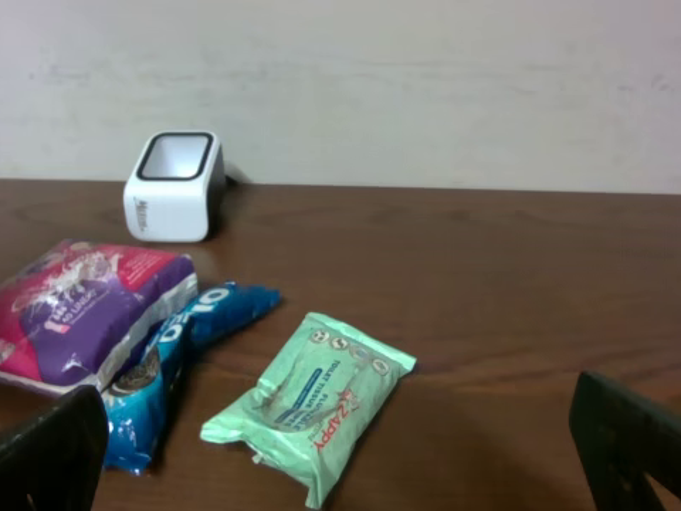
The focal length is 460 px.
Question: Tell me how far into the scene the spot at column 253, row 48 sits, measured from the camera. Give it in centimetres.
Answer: 53.8

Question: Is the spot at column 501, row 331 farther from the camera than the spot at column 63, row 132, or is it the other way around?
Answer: spot at column 63, row 132

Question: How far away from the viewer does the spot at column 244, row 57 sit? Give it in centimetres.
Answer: 54.3

